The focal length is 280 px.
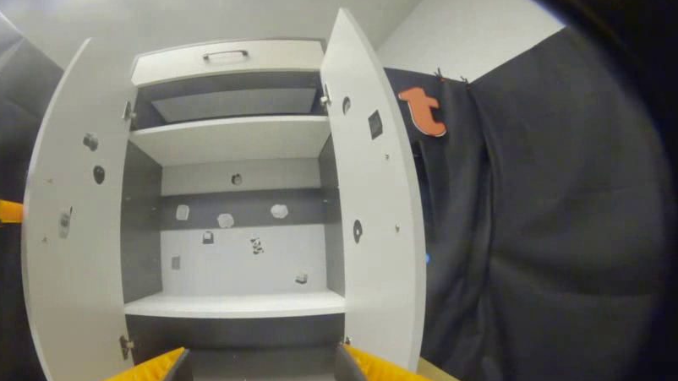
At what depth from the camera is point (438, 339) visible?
0.899 metres

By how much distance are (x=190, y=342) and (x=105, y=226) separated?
545mm

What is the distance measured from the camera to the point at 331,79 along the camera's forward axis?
1.779 ft

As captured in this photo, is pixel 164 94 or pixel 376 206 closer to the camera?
pixel 376 206

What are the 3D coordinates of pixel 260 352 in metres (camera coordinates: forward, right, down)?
(0.665, -0.214, 0.565)

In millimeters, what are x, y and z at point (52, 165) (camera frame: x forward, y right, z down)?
(211, -372, -70)

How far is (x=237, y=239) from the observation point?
2.374ft

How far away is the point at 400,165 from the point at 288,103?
0.548m

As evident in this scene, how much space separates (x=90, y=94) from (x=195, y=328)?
78.0 centimetres

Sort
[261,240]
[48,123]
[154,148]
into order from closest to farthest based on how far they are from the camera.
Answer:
[48,123] < [154,148] < [261,240]

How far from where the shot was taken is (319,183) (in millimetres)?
813

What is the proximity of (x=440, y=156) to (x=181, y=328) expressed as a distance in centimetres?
115.2

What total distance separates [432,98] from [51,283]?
4.425 ft

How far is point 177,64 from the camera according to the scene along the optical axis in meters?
0.533

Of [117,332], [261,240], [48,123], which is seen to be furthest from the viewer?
[261,240]

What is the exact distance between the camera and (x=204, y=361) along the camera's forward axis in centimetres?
54.9

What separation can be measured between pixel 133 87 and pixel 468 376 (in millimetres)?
1689

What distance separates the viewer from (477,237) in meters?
0.956

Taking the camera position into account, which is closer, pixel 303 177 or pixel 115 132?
pixel 115 132

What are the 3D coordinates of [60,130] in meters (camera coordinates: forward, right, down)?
(0.225, -0.377, -0.133)

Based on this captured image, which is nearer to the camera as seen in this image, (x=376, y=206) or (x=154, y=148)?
(x=376, y=206)

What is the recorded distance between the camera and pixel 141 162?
53.9cm

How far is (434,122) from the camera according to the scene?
1049 millimetres
